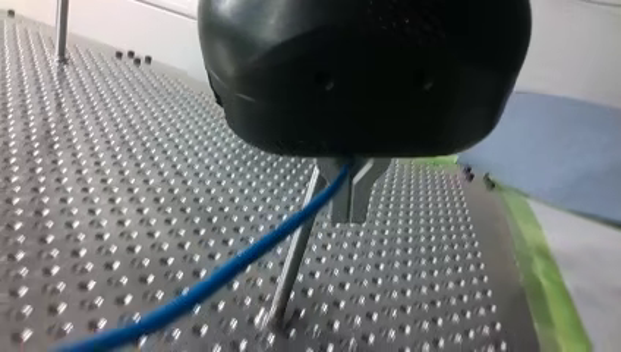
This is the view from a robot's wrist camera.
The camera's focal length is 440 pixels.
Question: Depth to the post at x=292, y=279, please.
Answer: 223 mm

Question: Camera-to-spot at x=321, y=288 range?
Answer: 274 mm

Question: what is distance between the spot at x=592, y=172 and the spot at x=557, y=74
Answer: 541 mm

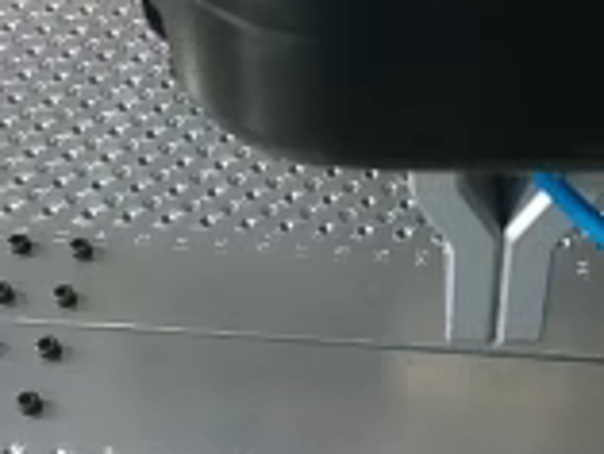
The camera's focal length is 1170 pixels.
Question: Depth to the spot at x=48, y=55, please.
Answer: 687 mm

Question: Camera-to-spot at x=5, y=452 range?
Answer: 513 mm

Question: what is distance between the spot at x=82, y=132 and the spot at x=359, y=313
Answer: 194 mm

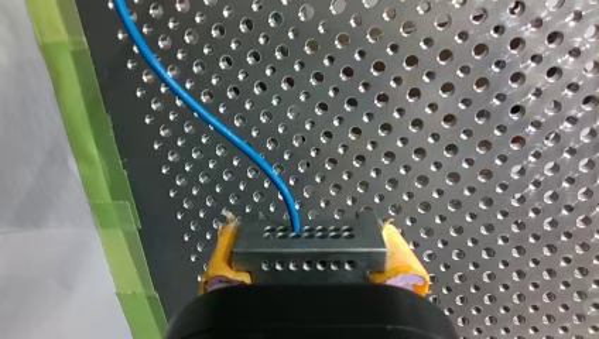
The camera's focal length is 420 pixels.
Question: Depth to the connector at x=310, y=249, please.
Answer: 111 mm

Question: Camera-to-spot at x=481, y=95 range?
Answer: 265 mm

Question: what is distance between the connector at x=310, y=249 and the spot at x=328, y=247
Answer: 5 mm

